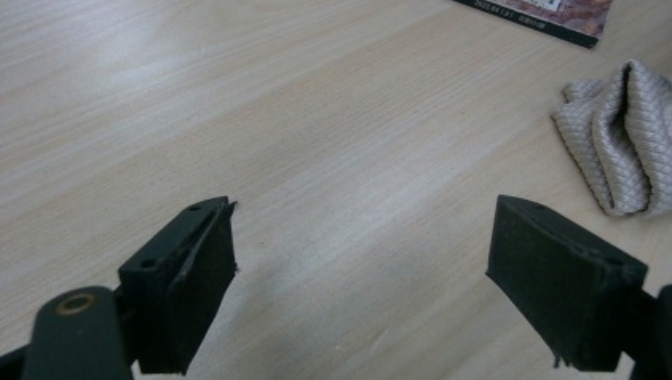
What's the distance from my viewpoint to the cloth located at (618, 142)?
13.5 cm

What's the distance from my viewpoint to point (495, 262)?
9.3 cm

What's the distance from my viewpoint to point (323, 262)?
12.1 cm

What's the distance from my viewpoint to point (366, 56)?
16.9 cm

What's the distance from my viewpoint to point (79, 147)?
14.0 cm

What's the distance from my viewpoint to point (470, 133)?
14.9 cm

